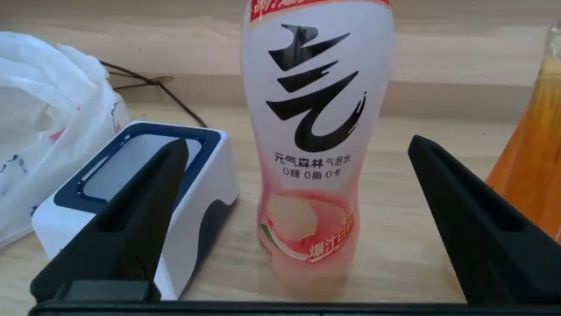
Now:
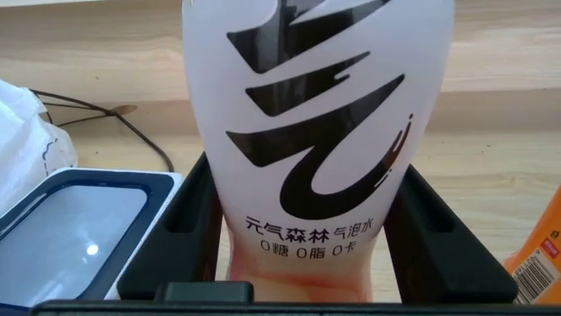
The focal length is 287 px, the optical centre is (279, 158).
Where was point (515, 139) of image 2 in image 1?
[507, 129]
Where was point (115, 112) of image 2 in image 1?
[157, 82]
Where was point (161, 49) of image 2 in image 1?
[199, 27]
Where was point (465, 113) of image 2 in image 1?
[469, 104]
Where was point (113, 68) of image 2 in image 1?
[155, 42]
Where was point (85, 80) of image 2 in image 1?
[129, 51]
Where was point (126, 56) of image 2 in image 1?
[167, 32]
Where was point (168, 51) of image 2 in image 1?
[205, 29]
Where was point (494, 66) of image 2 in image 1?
[504, 62]
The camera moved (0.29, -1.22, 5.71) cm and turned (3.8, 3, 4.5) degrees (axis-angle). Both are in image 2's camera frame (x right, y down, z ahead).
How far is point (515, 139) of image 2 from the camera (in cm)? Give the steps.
Match in image 1: (507, 129)
Lens distortion: small
With the camera's turn undone = (507, 129) rotated by (-3.8, -3, -4.5) degrees = (480, 132)
Disparity in x = 480 - 515 = -35 px
Pixels from centre = 480 - 279 = 201 px
Depth = (focal length × move right - pixels from centre × move ahead) / disparity = (287 × 0.29 - 201 × 5.71) / (-35) = (83.23 - 1147.71) / (-35) = -1064.48 / (-35) = 30.4 cm
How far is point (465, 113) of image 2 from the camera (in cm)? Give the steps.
Match in image 1: (469, 104)
Lens distortion: small
With the camera's turn undone = (469, 104) rotated by (-3.8, -3, -4.5) degrees = (442, 111)
Disparity in x = 442 - 465 = -23 px
Pixels from centre = 442 - 279 = 163 px
Depth = (focal length × move right - pixels from centre × move ahead) / disparity = (287 × 0.29 - 163 × 5.71) / (-23) = (83.23 - 930.73) / (-23) = -847.5 / (-23) = 36.8 cm
